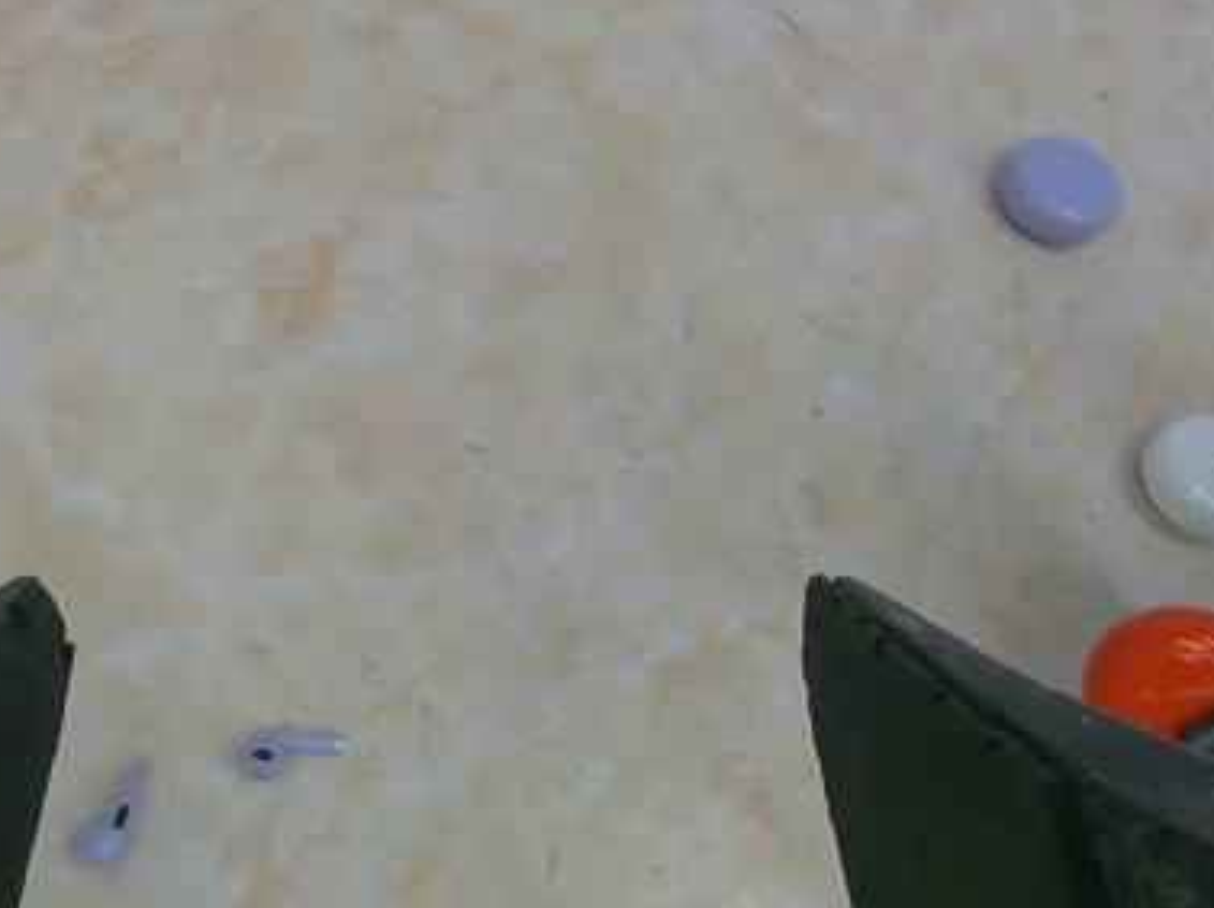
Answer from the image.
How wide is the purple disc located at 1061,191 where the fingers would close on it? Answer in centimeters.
approx. 4.7 centimeters
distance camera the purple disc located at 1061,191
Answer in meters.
approx. 0.515 meters
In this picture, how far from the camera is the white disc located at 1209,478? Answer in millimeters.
approx. 460 millimeters
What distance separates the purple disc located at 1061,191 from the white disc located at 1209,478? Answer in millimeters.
approx. 132 millimeters
